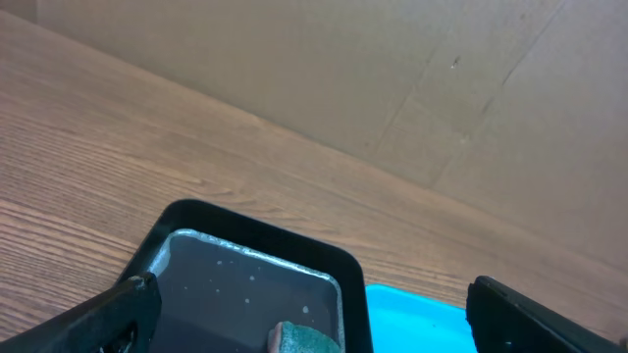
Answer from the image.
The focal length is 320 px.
Gripper-to-green sponge at x=292, y=338 alignment offset, please.
Answer:
15 mm to the left and 132 mm down, then it's aligned.
How far away does the green sponge at x=292, y=338 sit from the point where this was shot?
Answer:
Estimated at 228 mm.
Approach-axis distance from fingertips to the black tray at x=210, y=323, please.
Answer:
Approx. 95 mm.
